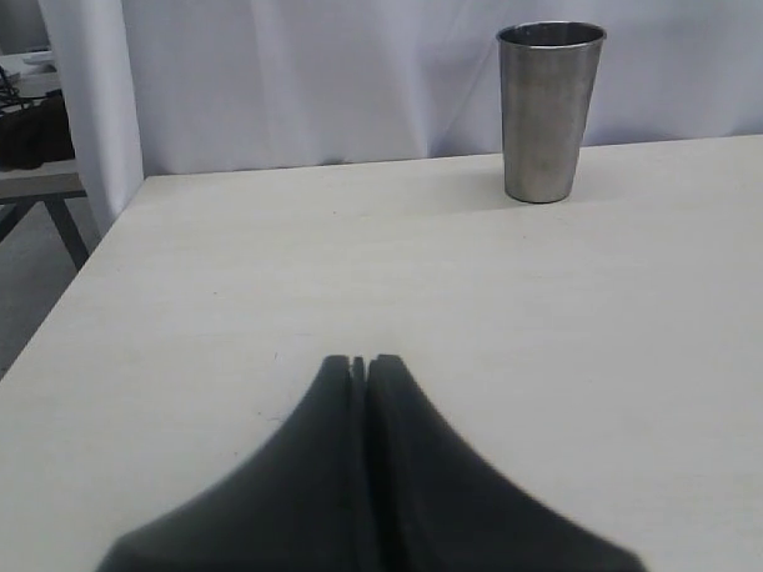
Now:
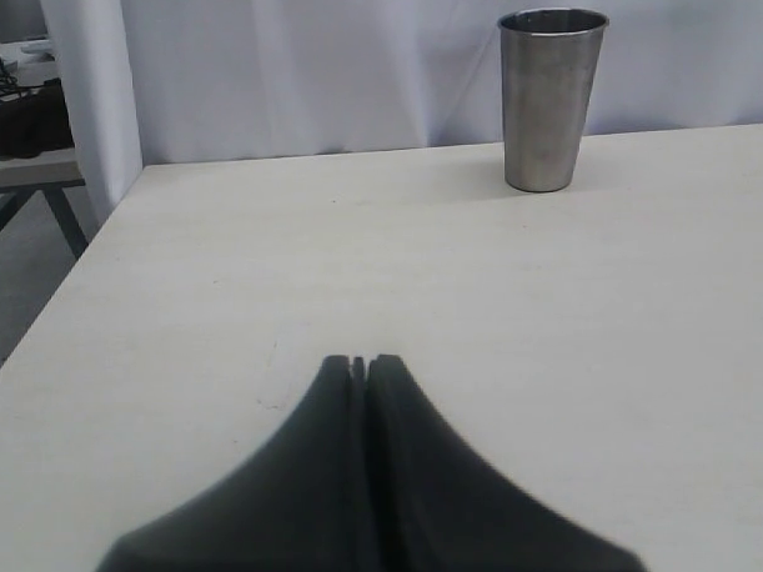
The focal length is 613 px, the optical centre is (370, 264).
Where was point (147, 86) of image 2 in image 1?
[149, 98]
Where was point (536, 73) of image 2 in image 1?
[535, 85]
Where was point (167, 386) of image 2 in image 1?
[168, 397]
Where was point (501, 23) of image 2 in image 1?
[500, 36]
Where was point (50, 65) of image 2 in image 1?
[52, 76]
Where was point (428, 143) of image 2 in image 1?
[428, 154]
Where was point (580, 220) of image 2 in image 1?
[579, 231]
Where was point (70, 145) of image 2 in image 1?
[71, 156]
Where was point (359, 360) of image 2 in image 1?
on the gripper
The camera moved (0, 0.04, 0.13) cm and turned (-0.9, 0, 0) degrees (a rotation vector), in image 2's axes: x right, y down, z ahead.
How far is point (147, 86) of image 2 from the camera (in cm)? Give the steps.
Same point in image 1: (149, 98)
Lens distortion: small
Without the rotation = (149, 98) rotated by (0.9, 0, 0) degrees = (148, 88)
Shift in y = 88 - 86 = 2 px, too small to triangulate
Estimated depth ~ 63.7 cm
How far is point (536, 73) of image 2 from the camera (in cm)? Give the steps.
Same point in image 1: (535, 85)
Lens distortion: small
Without the rotation = (535, 85) rotated by (0.9, 0, 0) degrees = (536, 75)
Shift in y = 75 - 73 = 2 px, too small to triangulate
Estimated depth ~ 50.3 cm
